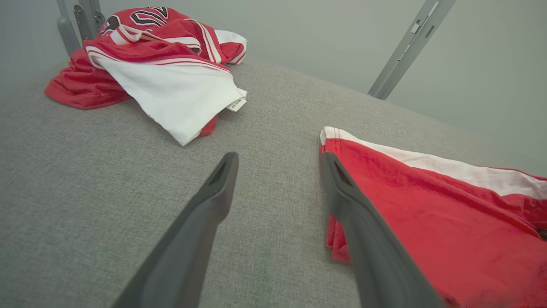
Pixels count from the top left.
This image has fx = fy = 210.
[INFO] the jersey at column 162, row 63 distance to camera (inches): 9.1
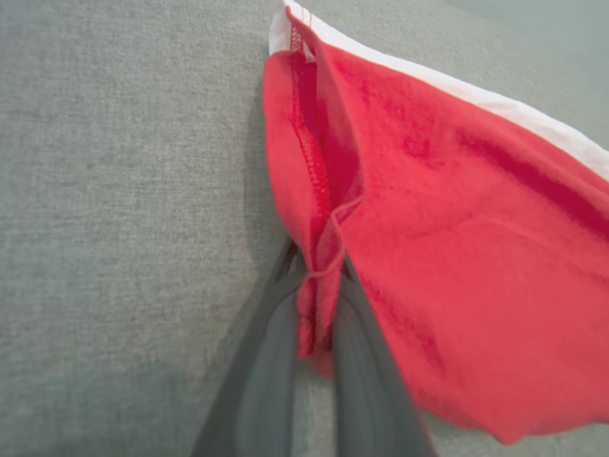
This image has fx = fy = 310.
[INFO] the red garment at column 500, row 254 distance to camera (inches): 5.4
